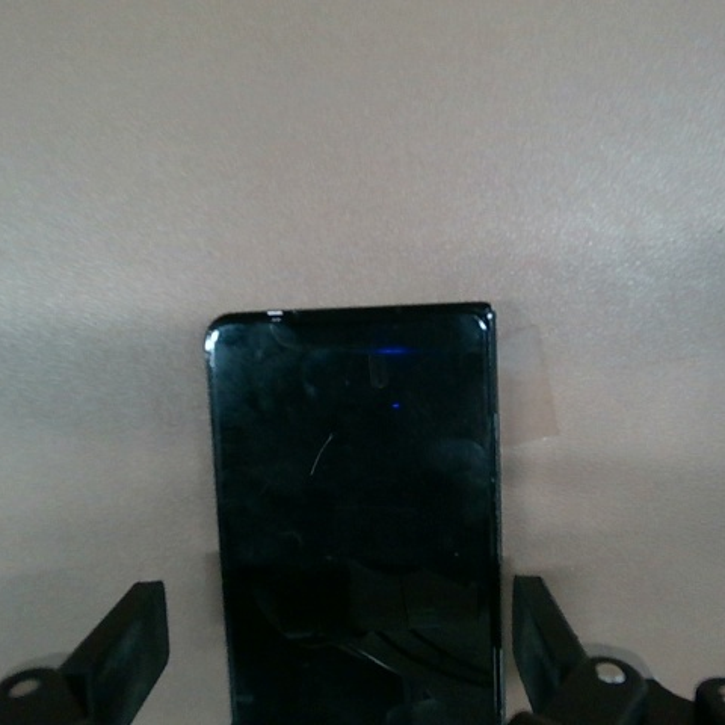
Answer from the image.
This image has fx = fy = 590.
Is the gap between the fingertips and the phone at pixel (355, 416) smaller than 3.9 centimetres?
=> No.
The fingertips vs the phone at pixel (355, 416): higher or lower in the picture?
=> Lower.
